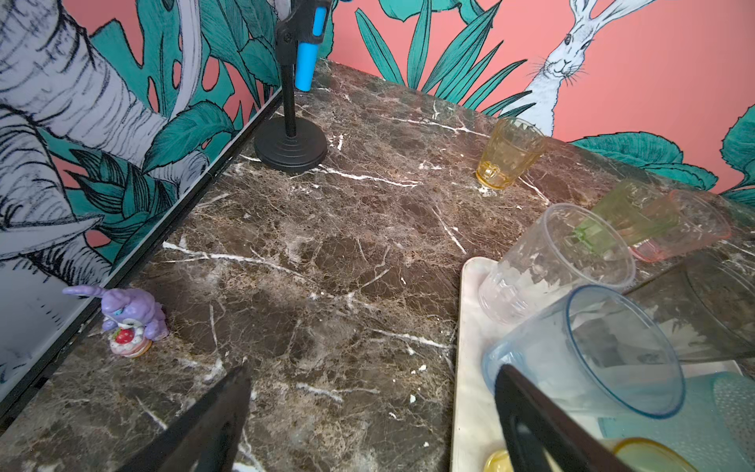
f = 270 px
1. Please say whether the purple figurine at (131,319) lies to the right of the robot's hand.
no
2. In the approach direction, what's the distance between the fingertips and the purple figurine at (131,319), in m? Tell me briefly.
0.110m.
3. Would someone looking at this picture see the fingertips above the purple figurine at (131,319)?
No.
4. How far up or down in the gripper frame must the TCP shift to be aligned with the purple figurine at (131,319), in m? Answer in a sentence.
It's 0.078m down.
